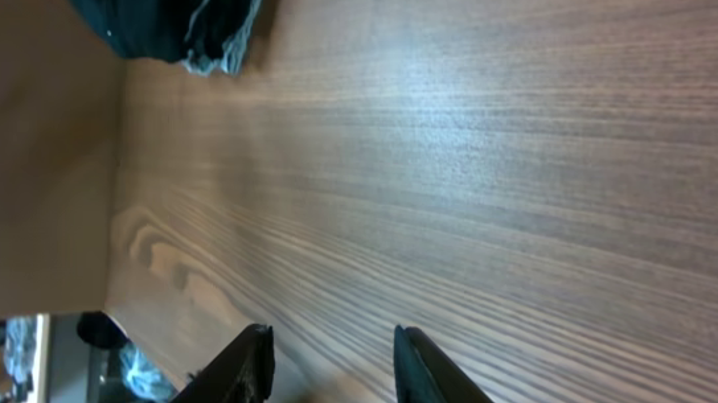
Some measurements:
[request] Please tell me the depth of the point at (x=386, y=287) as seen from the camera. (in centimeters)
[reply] It's roughly 35.8 centimeters from the lens.
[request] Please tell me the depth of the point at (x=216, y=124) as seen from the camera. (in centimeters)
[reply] It's roughly 54.6 centimeters from the lens.
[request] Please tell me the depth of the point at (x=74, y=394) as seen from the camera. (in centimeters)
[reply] It's roughly 201.1 centimeters from the lens.
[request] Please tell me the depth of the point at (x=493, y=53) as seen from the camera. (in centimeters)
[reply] It's roughly 29.8 centimeters from the lens.
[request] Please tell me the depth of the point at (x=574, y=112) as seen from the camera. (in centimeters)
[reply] It's roughly 26.5 centimeters from the lens.
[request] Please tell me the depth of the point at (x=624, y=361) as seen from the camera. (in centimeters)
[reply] It's roughly 24.7 centimeters from the lens.
